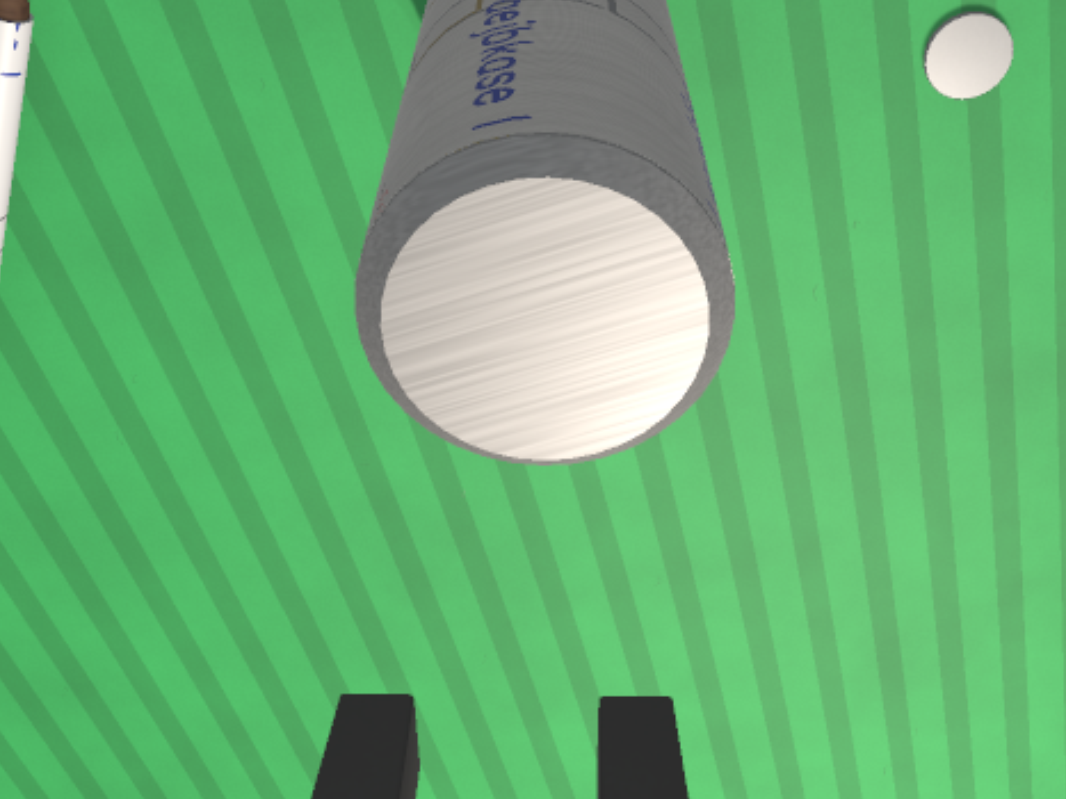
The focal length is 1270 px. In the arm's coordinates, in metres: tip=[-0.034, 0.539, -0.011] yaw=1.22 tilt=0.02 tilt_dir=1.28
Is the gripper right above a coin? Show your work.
Coin: at (968, 55)
Spot straight below the gripper: (519, 409)
Gap right in the image ≈ 0.100 m
Gap up in the image ≈ 0.006 m
Image right, in the arm's axes = (cos(yaw), sin(yaw)) = (cos(1.22), sin(1.22)) = (0.344, 0.939)
Image up, in the arm's axes = (-sin(yaw), cos(yaw)) = (-0.939, 0.344)
Move = gap right × image right + gap up × image up = 0.100 × (0.344, 0.939) + 0.006 × (-0.939, 0.344) = (0.029, 0.096) m
Goal = tip + move = (-0.034, 0.539) + (0.029, 0.096) = (-0.005, 0.635) m
Length of the move = √(0.029² + 0.096²) = 0.100 m
Lined up (within 0.02 m)? 0.100 ≥ 0.02, so no
